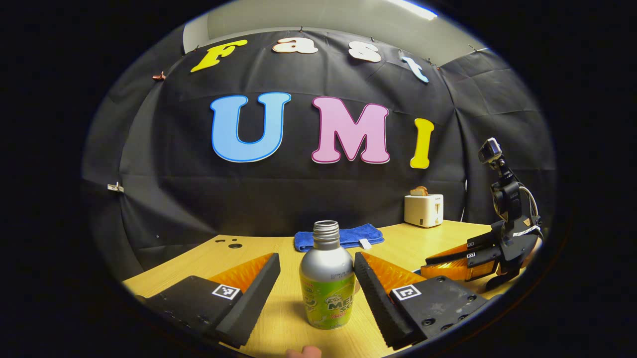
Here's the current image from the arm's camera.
toaster position in the image: x=423, y=210
wooden table position in the image: x=423, y=243
the surface at x=392, y=209 distance to camera: 75.4cm
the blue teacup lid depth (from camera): no blue teacup lid visible
real distance the surface at x=380, y=209 to the surface at x=426, y=93: 100.2cm
